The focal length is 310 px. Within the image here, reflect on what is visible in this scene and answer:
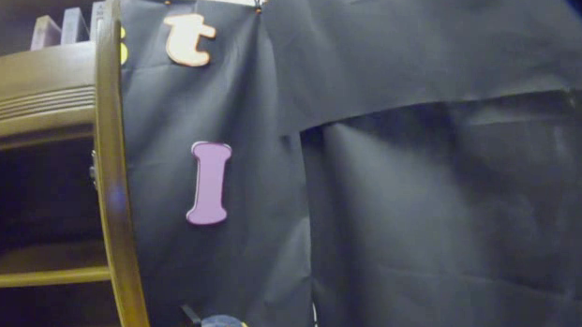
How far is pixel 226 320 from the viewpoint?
0.428 m

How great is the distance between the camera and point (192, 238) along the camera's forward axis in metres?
0.897

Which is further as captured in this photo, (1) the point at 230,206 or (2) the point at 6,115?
(1) the point at 230,206

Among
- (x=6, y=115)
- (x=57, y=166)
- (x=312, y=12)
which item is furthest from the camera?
(x=312, y=12)

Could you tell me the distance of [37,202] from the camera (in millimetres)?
503

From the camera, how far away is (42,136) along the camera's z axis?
27.7cm

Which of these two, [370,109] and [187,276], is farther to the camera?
[187,276]

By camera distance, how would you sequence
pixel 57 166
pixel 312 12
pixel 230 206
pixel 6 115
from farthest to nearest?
pixel 230 206, pixel 312 12, pixel 57 166, pixel 6 115

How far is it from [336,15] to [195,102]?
55.2 cm

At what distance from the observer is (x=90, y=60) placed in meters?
0.313

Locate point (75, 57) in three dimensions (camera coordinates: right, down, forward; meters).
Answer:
(-0.265, -0.179, 0.303)

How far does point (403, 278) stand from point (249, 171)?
651 mm

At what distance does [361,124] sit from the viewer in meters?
0.702

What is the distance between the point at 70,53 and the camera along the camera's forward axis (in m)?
0.300

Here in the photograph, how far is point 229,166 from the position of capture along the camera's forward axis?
0.990 meters

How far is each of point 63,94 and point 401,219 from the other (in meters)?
0.638

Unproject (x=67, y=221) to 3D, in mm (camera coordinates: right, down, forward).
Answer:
(-510, 138, 540)

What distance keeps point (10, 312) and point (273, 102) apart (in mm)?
1136

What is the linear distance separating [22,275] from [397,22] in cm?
87.4

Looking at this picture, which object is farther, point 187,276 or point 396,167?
point 187,276

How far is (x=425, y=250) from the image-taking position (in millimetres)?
541

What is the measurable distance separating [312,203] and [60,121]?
0.801 meters

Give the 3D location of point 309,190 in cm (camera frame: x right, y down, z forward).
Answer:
(6.3, 10.0, 99.7)
